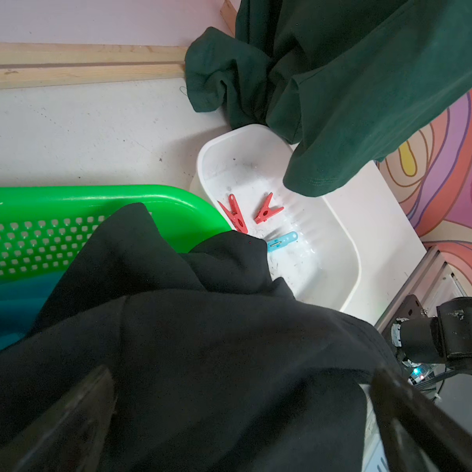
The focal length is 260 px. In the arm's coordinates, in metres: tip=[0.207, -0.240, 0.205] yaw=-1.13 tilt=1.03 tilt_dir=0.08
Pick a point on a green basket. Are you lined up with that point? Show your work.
Green basket: at (24, 196)
Where the gripper would land, going straight down: (134, 376)
Gap right in the image: about -0.102 m
Gap up in the image: about 0.097 m
Image right, in the arm's axes = (cos(yaw), sin(yaw)) = (cos(-1.13), sin(-1.13)) = (0.427, -0.904)
Image up, in the arm's axes = (-sin(yaw), cos(yaw)) = (0.904, 0.427)
Move = gap right * image right + gap up * image up = -0.102 * (0.427, -0.904) + 0.097 * (0.904, 0.427) = (0.044, 0.134) m
New position = tip + move = (0.207, -0.240) + (0.044, 0.134) = (0.251, -0.106) m
Length of the move = sqrt(0.044^2 + 0.134^2) = 0.141 m
Lined up (within 0.02 m)? 0.141 >= 0.02, so no
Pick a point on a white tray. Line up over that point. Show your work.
White tray: at (348, 262)
Where the gripper would land, going straight down: (134, 376)
Gap right in the image: about 0.258 m
Gap up in the image: about 0.134 m
Image right, in the arm's axes = (cos(yaw), sin(yaw)) = (cos(-1.13), sin(-1.13)) = (0.427, -0.904)
Image up, in the arm's axes = (-sin(yaw), cos(yaw)) = (0.904, 0.427)
Move = gap right * image right + gap up * image up = 0.258 * (0.427, -0.904) + 0.134 * (0.904, 0.427) = (0.231, -0.176) m
New position = tip + move = (0.207, -0.240) + (0.231, -0.176) = (0.438, -0.416) m
Length of the move = sqrt(0.231^2 + (-0.176)^2) = 0.290 m
Lined up before moving (within 0.02 m)? 0.290 >= 0.02, so no
